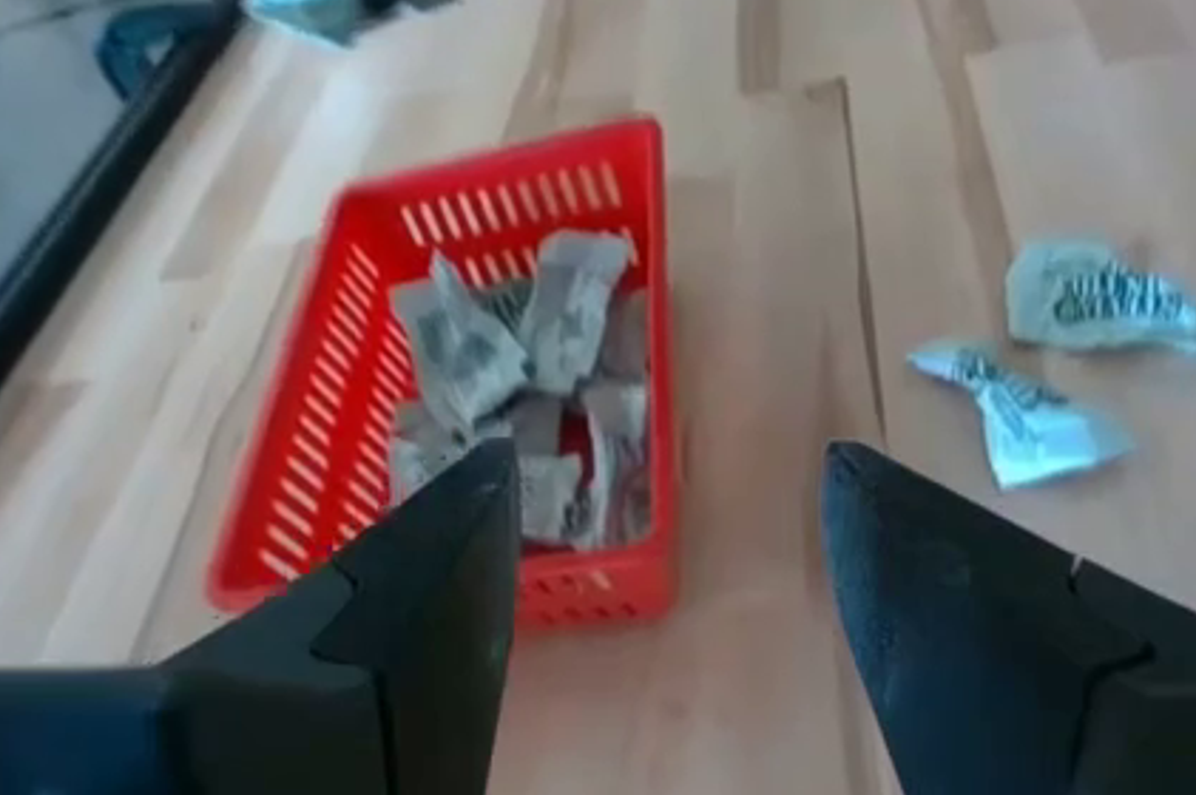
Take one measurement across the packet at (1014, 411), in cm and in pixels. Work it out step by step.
True size: about 2.2 cm
Endpoints: (989, 457), (1032, 380)
Size in pixels = sqrt((1032 - 989)^2 + (457 - 380)^2) = 88 px
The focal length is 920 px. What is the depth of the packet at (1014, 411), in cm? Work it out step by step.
Depth = focal length * true size / size in pixels = 920 * 2.2 / 88 = 23.0 cm
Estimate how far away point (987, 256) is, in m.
0.282
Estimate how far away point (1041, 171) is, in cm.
29.8
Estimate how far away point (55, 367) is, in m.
0.389
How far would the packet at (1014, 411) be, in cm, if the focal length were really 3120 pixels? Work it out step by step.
Depth = focal length * true size / size in pixels = 3120 * 2.2 / 88 = 78.0 cm
